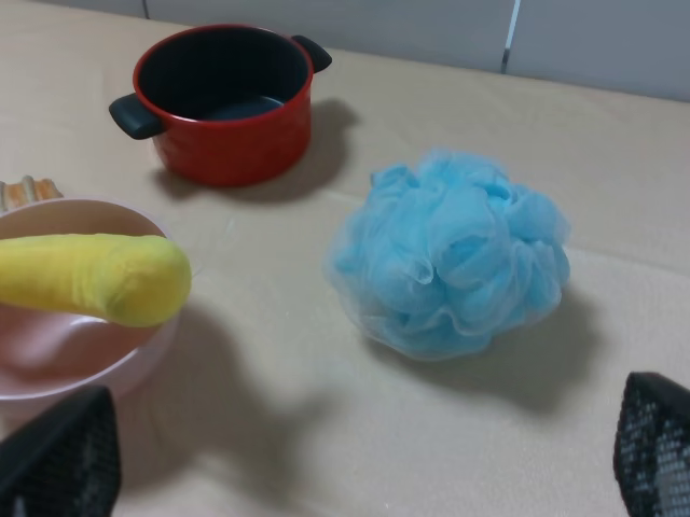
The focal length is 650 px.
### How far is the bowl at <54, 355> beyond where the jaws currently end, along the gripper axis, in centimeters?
around 28.2 cm

